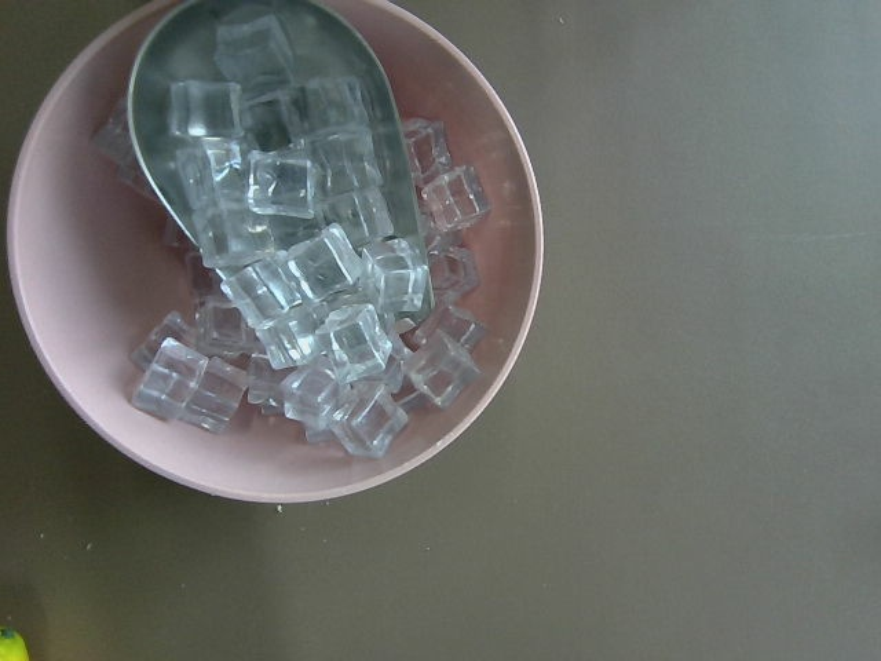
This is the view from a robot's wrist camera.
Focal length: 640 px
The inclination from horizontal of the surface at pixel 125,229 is 68 deg.
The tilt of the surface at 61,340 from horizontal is 75 deg.
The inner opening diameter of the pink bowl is 0.189 meters.
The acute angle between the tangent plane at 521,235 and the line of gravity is 10 deg.
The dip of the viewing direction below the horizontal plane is 83 deg.
